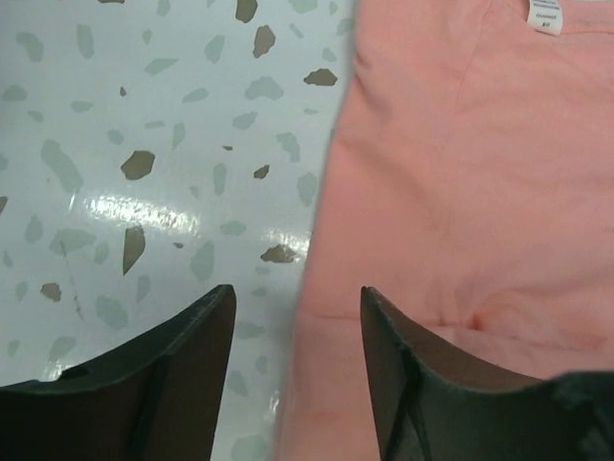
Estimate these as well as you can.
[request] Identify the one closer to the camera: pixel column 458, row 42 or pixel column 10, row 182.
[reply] pixel column 10, row 182
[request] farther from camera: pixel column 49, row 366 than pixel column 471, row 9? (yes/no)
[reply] no
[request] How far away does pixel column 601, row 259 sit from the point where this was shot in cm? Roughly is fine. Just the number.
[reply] 23
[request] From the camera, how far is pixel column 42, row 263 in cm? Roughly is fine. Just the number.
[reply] 21
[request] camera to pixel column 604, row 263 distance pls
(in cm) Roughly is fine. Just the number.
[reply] 23
